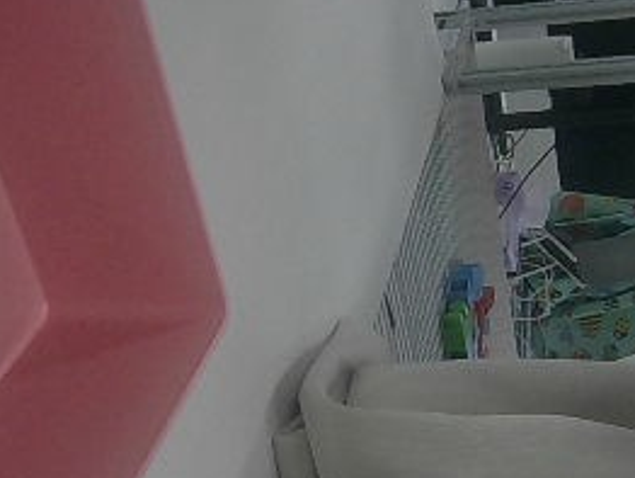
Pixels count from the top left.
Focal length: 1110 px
1. What's the depth of the spot at pixel x=175, y=408 in this frame (cm)? Roughly is fine.
52
2. What's the depth of the spot at pixel x=35, y=8 in this frame (cm)? Roughly is fine.
52
3. What's the depth of the spot at pixel x=260, y=166 in this frame (cm)? Roughly is fine.
93
4. What's the depth of the spot at pixel x=284, y=365 in this frame (cm)? Roughly is fine.
96
